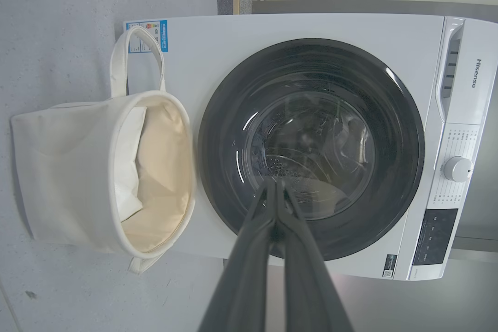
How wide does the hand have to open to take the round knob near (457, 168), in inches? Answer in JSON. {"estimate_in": 1.9}
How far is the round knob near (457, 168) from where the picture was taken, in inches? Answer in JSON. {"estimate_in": 18.1}
